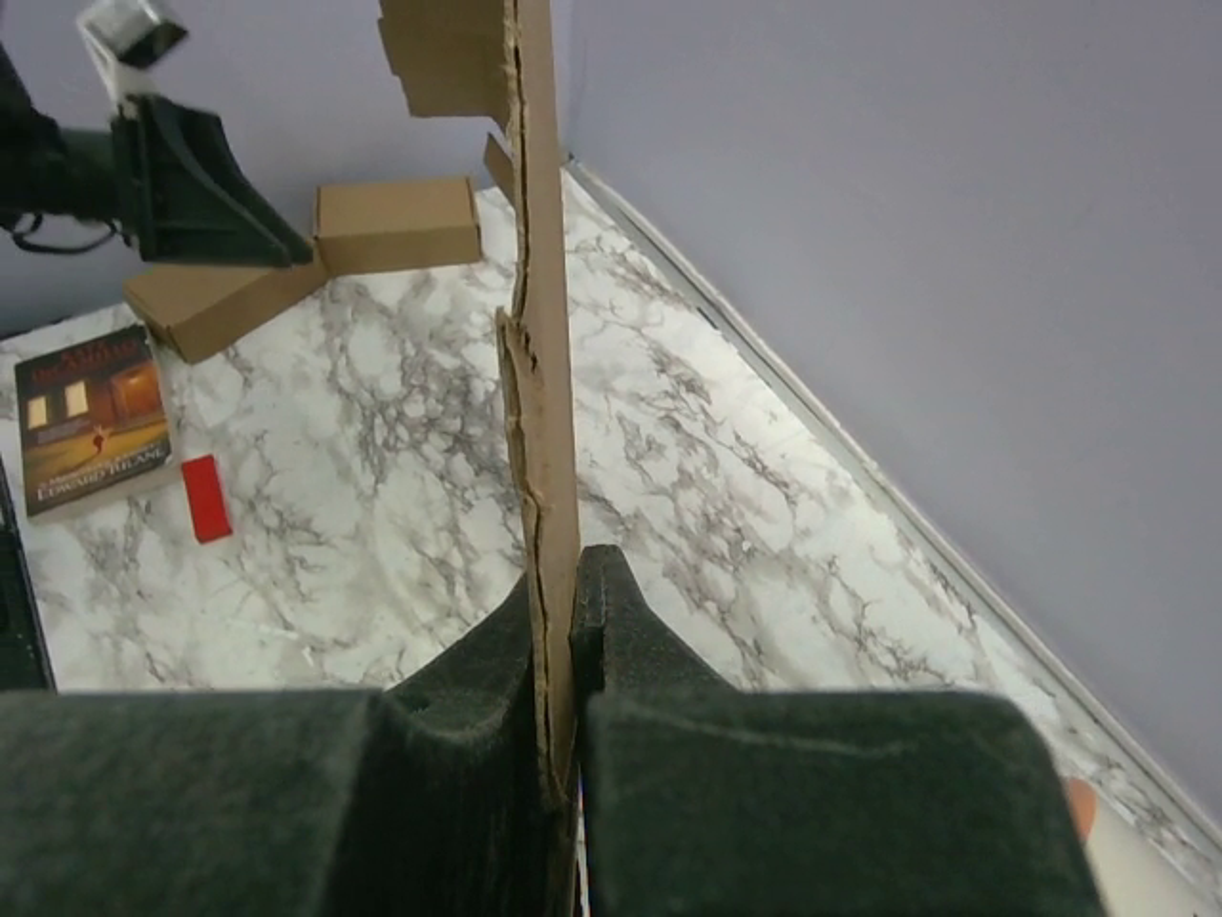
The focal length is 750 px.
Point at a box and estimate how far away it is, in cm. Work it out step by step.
Location: (375, 228)
Opposite edges: (315, 232), (477, 216)
Apparent span = √((477 − 315)² + (232 − 216)²) = 163 px
Physical span ≈ 18.0 cm
Depth = focal length × physical span / apparent span = 750 × 18.0 / 163 = 82.8 cm
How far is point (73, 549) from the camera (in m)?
0.653
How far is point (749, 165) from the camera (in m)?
0.768
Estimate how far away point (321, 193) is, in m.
0.872
